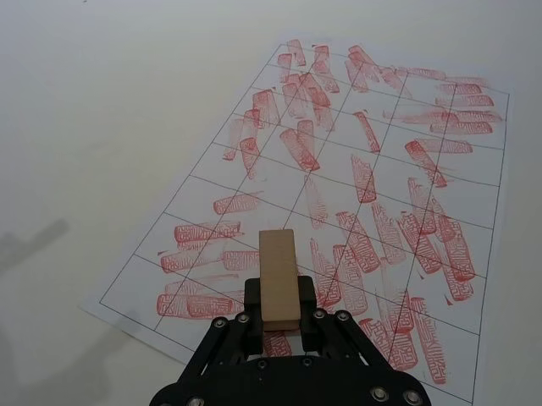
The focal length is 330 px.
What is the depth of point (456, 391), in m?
0.158
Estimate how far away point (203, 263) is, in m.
0.199
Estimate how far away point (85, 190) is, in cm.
23.3
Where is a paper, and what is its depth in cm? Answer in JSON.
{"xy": [362, 156], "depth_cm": 23.4}
